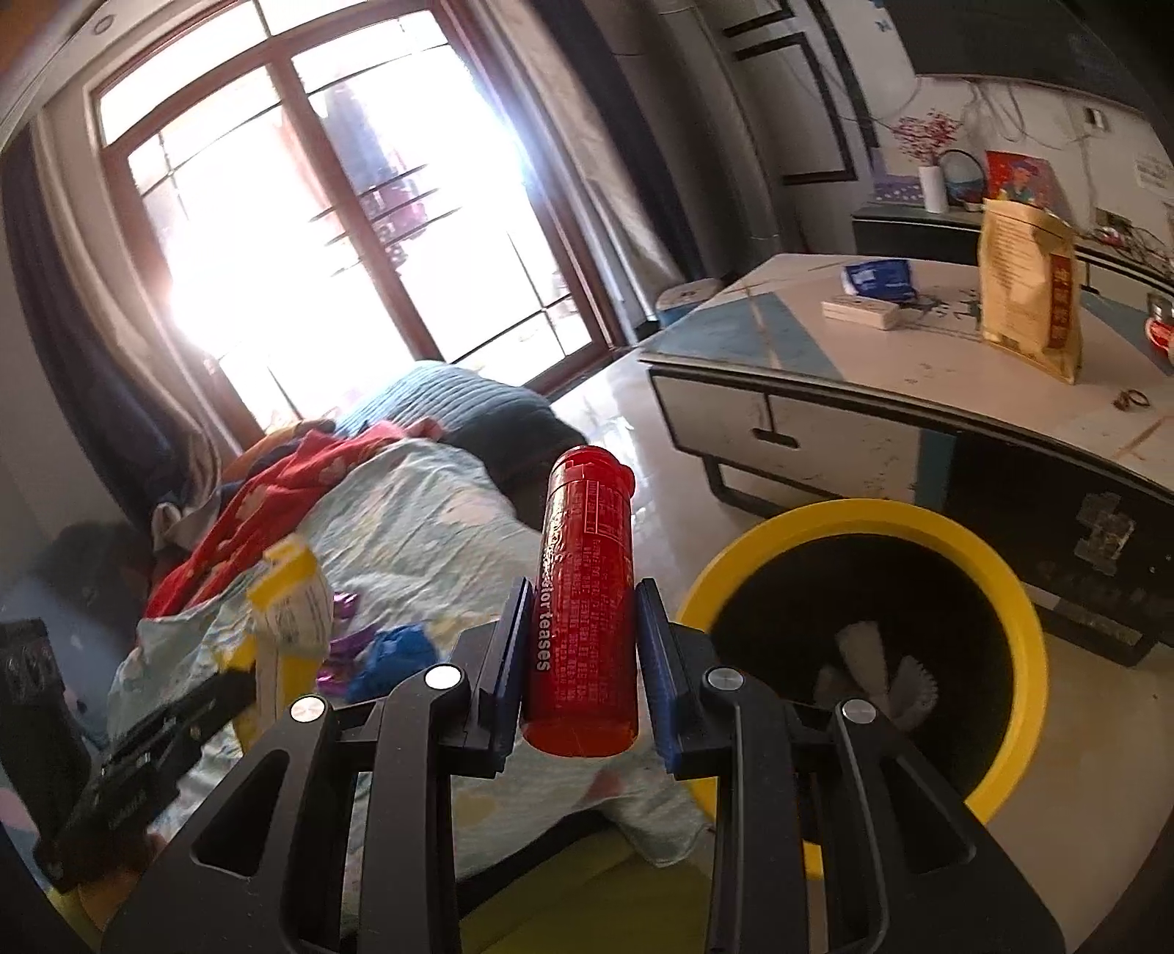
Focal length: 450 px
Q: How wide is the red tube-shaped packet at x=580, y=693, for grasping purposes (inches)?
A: 1.0 in
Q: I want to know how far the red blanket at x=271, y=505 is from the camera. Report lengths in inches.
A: 23.0 in
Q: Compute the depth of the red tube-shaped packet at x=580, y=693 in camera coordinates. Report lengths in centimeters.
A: 9.0 cm
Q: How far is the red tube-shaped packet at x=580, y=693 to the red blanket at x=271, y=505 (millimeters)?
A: 697 mm
